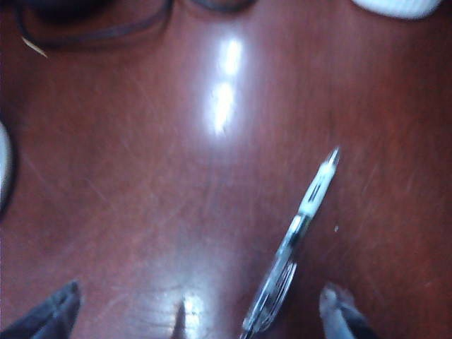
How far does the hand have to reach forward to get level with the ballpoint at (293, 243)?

about 94mm

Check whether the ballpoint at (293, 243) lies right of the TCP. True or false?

true

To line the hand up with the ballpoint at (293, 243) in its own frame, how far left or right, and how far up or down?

48mm to the right, 62mm down

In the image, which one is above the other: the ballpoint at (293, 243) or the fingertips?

the ballpoint at (293, 243)

